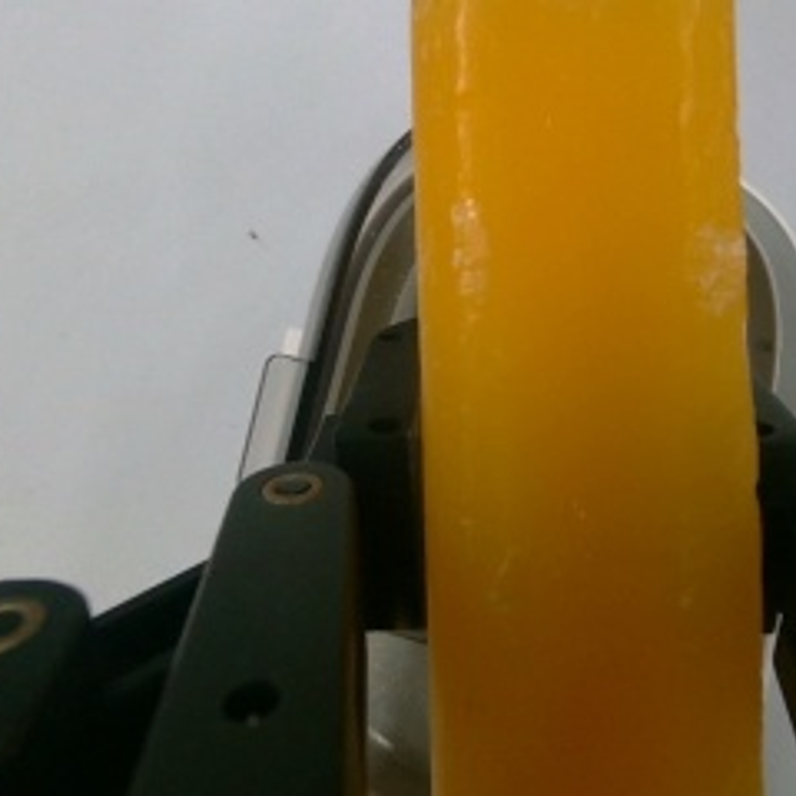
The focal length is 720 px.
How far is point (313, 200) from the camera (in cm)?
17.5
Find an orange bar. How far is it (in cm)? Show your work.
Location: (595, 555)
Endpoints: (422, 401), (747, 393)
Size in the image = sqrt((747 - 422)^2 + (401 - 393)^2) = 325 px
True size ≈ 3.4 cm
Distance = focal length * true size / size in the image = 720 * 3.4 / 325 = 7.5 cm
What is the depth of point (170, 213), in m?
0.175
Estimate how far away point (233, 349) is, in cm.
17.1
